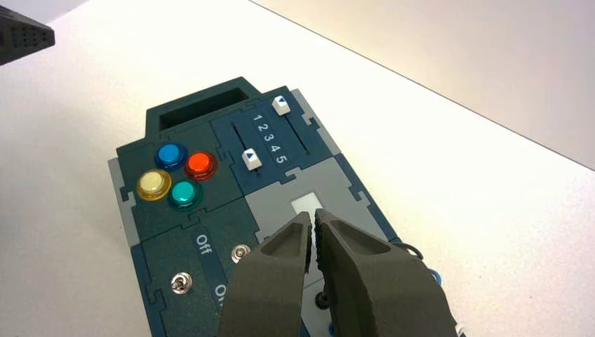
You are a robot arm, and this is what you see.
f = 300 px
Q: How far is the point at (386,41) from where the picture was taken? Round it.
A: Roughly 46cm
Q: What's the depth to the point at (57,120)? Round it.
A: Roughly 43cm
Q: If you stretched a string from the point at (386,41) straight to the point at (68,97), how long would it be? Round it.
A: Roughly 50cm
Q: How far off is the point at (57,120) from the point at (454,49)? Round it.
A: Roughly 57cm
